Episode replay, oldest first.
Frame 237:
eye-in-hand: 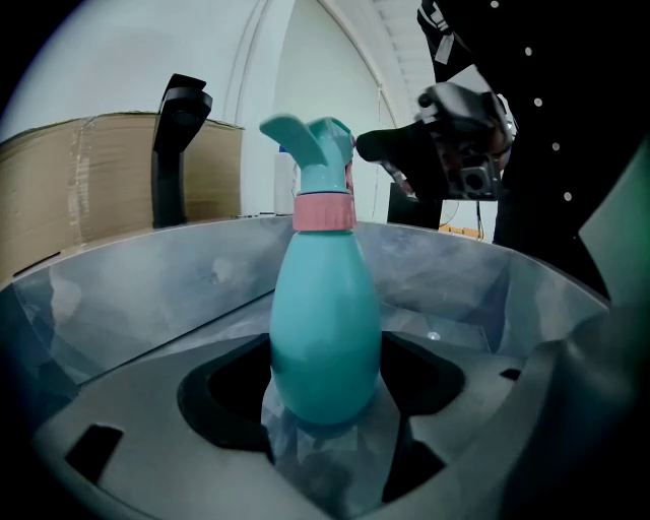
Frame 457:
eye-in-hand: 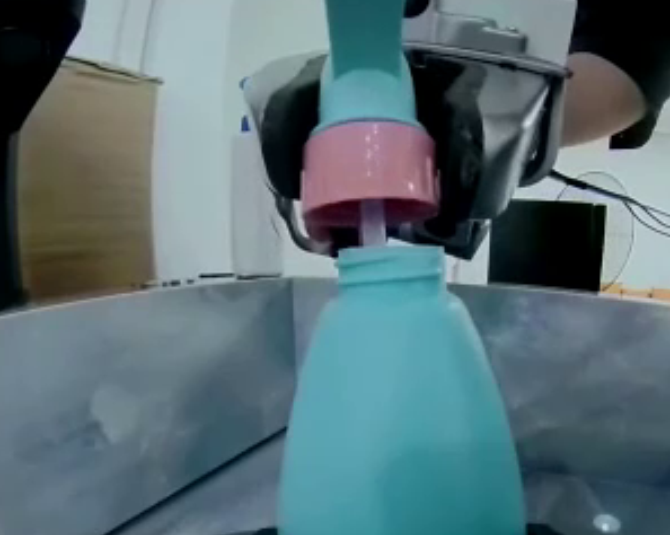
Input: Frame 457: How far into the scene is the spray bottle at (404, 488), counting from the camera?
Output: Around 5.0 centimetres.
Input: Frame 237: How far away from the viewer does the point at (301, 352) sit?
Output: About 6.1 centimetres from the camera.
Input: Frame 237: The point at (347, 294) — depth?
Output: The camera is 6.2 centimetres from the point at (347, 294).
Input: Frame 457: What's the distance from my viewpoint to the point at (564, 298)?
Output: Estimated at 17.5 centimetres.
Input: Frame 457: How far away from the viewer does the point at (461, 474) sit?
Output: 5.1 centimetres, roughly.
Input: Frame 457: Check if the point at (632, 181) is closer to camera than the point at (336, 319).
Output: No.
